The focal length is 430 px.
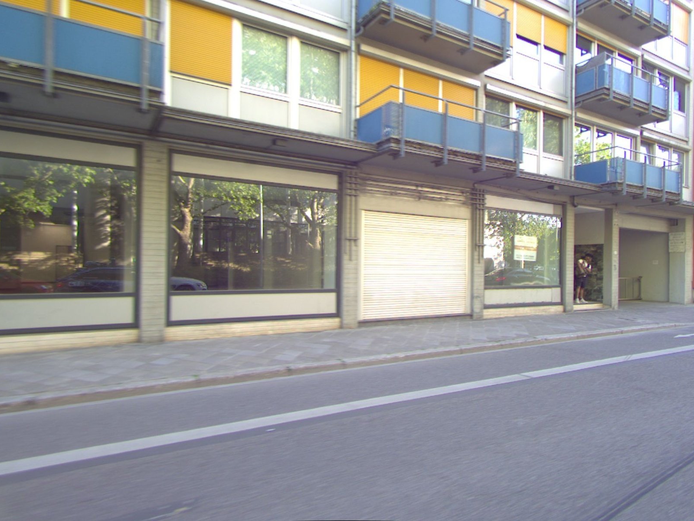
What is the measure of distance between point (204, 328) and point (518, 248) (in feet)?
30.0

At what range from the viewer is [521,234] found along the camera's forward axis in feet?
41.5

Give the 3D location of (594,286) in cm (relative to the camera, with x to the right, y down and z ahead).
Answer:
(878, 89, 1512)

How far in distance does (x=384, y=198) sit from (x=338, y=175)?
4.20ft

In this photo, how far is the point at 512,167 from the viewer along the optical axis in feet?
33.4

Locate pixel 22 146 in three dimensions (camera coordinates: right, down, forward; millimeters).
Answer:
(-5063, -1715, 6702)

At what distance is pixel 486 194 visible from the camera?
11.9 metres

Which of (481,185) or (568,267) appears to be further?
(568,267)

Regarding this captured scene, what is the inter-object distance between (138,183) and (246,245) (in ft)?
26.3

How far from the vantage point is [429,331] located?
9.07 metres

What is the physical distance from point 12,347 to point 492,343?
8290mm

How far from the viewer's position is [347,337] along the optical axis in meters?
8.31

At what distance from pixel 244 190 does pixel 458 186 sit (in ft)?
18.1

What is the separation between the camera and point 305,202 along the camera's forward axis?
38.0ft

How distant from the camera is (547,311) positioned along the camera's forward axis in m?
12.8

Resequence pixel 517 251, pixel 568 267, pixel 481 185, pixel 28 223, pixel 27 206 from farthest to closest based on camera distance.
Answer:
pixel 28 223, pixel 27 206, pixel 568 267, pixel 517 251, pixel 481 185

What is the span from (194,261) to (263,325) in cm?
1390

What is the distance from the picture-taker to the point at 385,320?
398 inches

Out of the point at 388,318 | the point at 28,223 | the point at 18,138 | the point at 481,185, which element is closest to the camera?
the point at 18,138

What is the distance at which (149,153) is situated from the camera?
7502 mm

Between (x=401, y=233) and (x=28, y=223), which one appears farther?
(x=28, y=223)

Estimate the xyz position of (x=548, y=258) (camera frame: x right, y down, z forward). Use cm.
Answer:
(656, -8, 1389)

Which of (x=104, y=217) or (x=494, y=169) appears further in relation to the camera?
(x=104, y=217)
